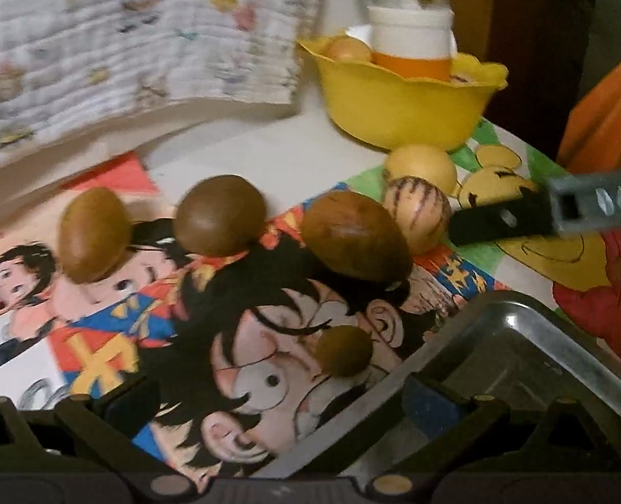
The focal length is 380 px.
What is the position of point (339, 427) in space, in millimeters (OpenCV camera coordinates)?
(14, 79, 159)

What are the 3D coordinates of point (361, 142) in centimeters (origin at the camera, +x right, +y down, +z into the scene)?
(5.6, -11.8, 39.3)

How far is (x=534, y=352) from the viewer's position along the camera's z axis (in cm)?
20.0

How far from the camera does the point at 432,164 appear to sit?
0.901 feet

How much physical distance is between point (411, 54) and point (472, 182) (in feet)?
0.45

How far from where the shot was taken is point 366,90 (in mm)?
314

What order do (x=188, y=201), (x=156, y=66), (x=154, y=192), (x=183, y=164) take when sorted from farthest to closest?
1. (x=183, y=164)
2. (x=154, y=192)
3. (x=156, y=66)
4. (x=188, y=201)

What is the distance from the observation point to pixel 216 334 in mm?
209

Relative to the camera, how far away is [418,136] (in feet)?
1.10

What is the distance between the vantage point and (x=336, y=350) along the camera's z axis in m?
0.18

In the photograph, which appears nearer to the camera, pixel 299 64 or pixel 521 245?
pixel 521 245

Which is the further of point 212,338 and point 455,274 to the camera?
point 455,274

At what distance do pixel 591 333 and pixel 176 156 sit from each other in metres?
0.39

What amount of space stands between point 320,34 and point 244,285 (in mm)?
321

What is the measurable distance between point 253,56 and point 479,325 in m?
0.30

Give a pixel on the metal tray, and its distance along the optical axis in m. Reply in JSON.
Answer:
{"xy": [574, 343], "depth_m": 0.187}

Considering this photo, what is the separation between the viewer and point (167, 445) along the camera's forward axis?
0.16 m

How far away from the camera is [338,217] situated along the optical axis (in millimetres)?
223
